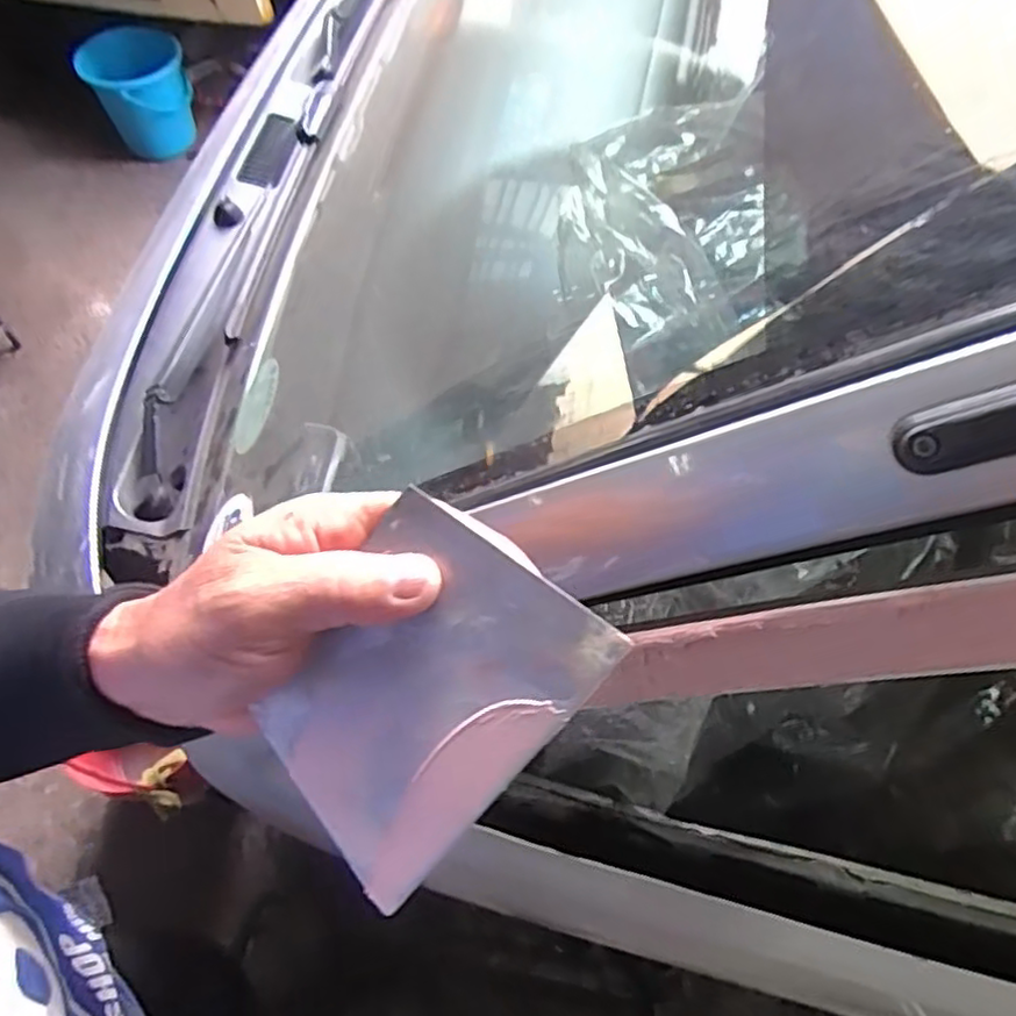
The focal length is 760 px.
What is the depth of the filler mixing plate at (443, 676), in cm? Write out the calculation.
Edge pixels: (606, 621), (375, 907)
Real size ≈ 12.0 cm
Apparent size = sqrt((606 - 375)^2 + (907 - 621)^2) = 368 px
Depth = focal length * real size / apparent size = 760 * 12.0 / 368 = 24.8 cm
